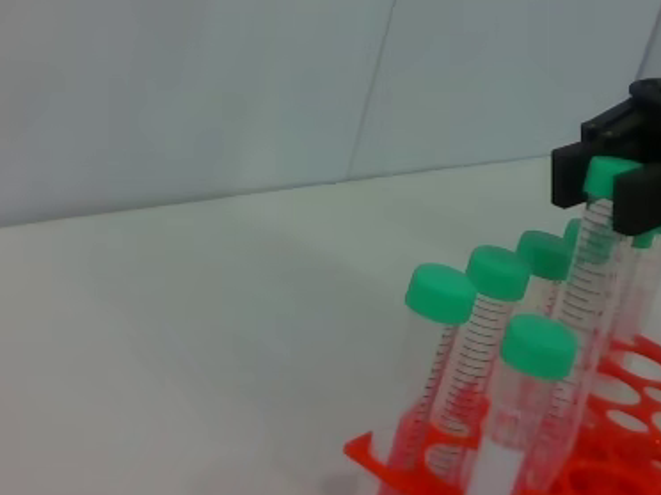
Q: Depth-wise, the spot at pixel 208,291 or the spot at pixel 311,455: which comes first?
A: spot at pixel 311,455
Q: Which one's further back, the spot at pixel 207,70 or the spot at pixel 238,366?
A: spot at pixel 207,70
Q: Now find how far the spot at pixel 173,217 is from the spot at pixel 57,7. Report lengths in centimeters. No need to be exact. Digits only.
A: 15
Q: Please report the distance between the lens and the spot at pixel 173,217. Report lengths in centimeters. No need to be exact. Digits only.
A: 63
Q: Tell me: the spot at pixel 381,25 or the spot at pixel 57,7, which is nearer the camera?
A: spot at pixel 57,7
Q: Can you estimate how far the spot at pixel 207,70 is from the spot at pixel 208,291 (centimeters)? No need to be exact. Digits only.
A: 14
